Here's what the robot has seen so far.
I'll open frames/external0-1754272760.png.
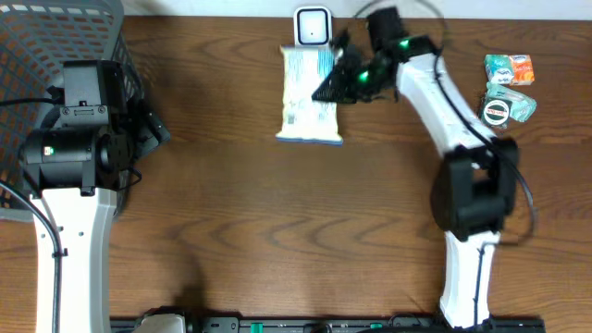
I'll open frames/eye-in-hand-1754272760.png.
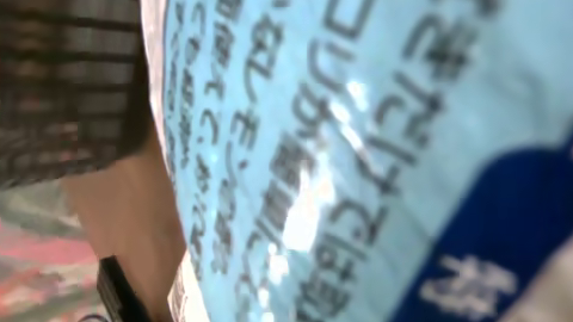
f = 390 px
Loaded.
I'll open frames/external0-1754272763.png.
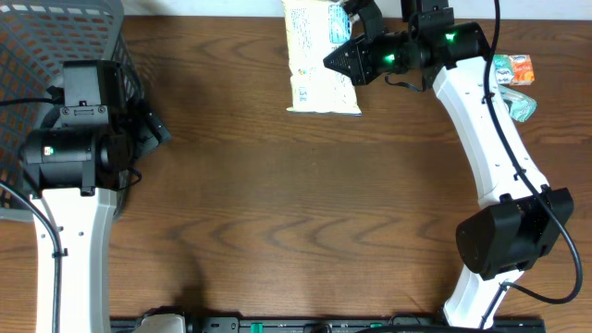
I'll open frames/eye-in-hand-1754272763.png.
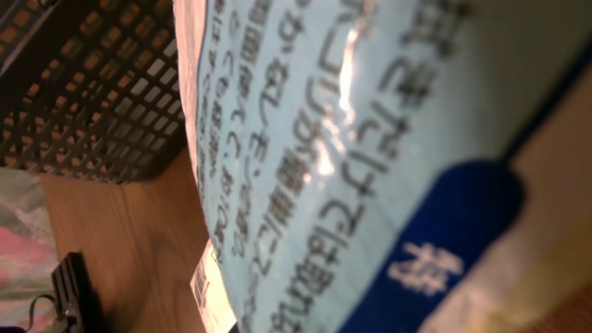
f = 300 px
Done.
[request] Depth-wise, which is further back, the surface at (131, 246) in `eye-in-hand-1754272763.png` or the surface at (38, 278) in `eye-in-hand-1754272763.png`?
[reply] the surface at (38, 278) in `eye-in-hand-1754272763.png`
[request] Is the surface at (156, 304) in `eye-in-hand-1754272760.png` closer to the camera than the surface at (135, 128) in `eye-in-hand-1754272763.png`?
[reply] no
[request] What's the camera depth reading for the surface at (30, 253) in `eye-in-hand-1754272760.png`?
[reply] 0.988 m
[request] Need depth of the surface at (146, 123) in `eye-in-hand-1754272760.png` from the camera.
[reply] 0.505 m
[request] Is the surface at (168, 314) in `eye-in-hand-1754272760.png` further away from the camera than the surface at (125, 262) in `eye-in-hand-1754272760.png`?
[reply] no
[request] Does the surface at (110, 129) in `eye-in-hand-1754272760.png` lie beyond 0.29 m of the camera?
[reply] yes
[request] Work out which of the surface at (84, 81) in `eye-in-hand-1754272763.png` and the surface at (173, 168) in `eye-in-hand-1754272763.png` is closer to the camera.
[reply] the surface at (84, 81) in `eye-in-hand-1754272763.png`
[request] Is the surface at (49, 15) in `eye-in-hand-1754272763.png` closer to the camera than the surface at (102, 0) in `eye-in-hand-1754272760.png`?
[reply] yes
